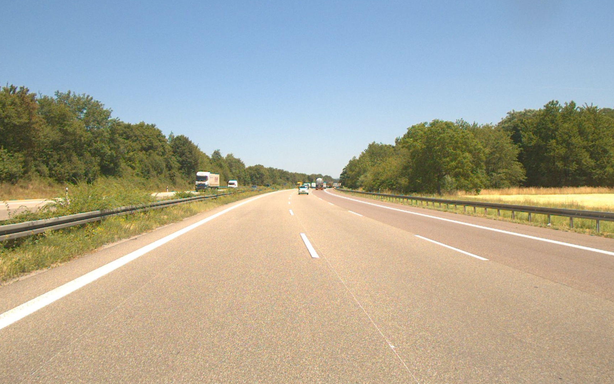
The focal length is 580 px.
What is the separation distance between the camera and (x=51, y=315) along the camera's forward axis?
6658 millimetres

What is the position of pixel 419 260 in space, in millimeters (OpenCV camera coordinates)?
(2424, 1406, 12493)

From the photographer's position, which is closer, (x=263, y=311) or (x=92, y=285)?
(x=263, y=311)

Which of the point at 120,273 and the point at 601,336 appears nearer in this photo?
the point at 601,336

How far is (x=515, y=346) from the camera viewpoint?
18.8 ft

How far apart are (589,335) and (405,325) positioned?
1963mm

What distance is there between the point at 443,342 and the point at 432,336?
0.29 metres

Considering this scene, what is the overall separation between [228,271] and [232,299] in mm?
2671

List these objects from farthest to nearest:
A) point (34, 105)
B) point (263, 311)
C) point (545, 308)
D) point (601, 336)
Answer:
point (34, 105), point (545, 308), point (263, 311), point (601, 336)

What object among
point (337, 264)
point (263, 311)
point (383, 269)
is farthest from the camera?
point (337, 264)

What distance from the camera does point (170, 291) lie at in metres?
8.44

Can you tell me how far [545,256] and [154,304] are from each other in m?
9.92

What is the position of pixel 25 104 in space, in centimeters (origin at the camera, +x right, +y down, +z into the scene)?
(-3018, -889, 6151)

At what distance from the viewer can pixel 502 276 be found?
10.5 metres

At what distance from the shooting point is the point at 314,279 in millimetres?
9724

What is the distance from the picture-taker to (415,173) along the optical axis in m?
78.8

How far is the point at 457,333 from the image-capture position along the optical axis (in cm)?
629

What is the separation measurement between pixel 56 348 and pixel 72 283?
148 inches

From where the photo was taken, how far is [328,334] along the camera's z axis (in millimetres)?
6093

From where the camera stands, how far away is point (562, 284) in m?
9.71

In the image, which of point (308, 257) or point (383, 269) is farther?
point (308, 257)

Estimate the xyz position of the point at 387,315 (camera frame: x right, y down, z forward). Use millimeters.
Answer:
(991, 1448, 7182)

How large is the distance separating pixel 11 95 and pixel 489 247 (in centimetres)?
5963
